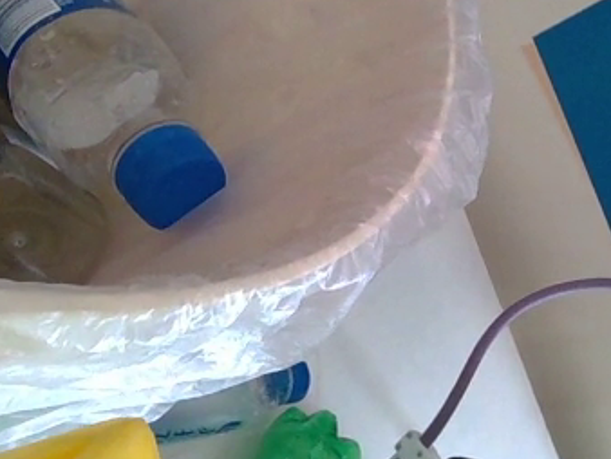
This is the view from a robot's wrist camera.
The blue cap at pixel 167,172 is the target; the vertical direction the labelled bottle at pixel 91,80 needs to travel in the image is down.
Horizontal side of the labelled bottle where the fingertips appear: right
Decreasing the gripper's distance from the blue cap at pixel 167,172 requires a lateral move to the left.
